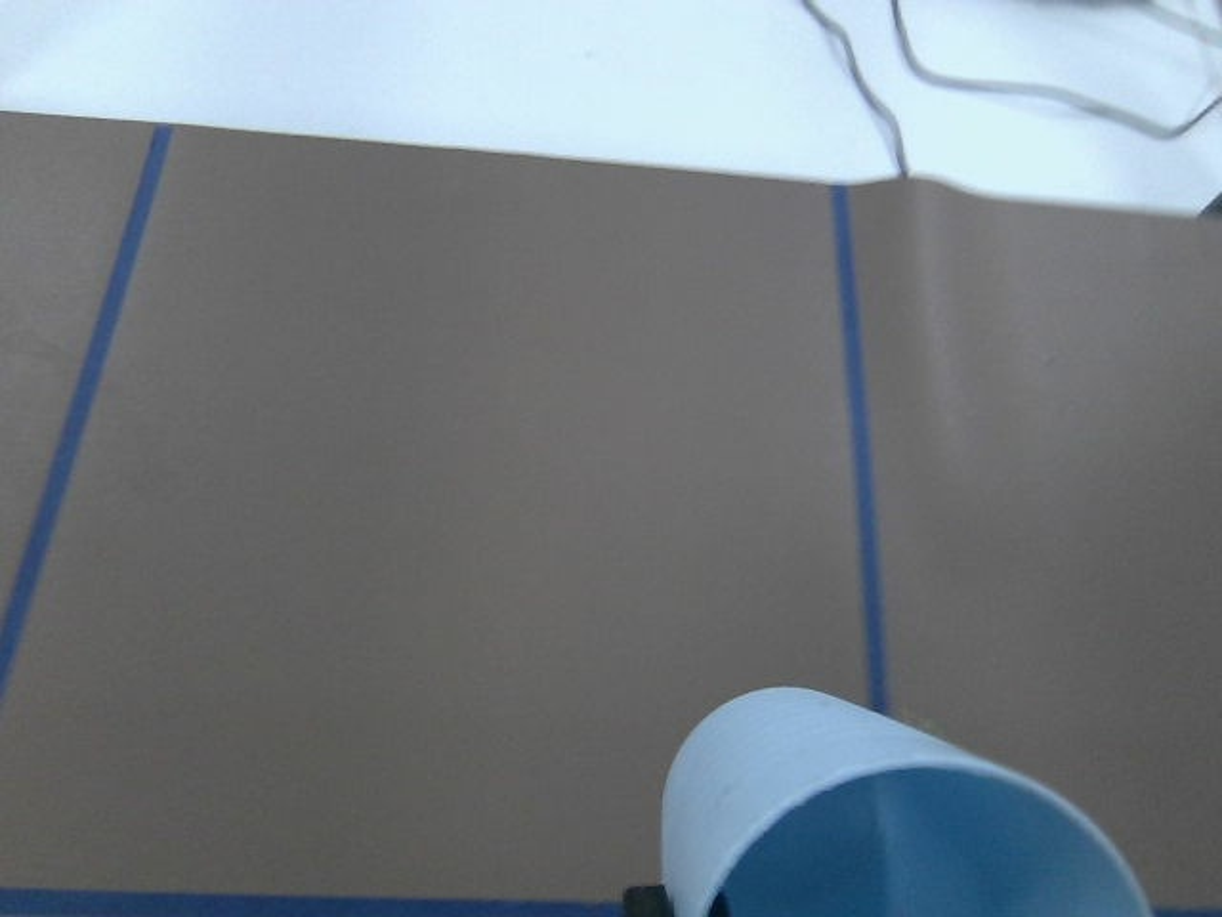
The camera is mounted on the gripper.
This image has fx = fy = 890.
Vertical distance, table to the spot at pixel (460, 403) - 0.000 m
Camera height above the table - 0.424 m
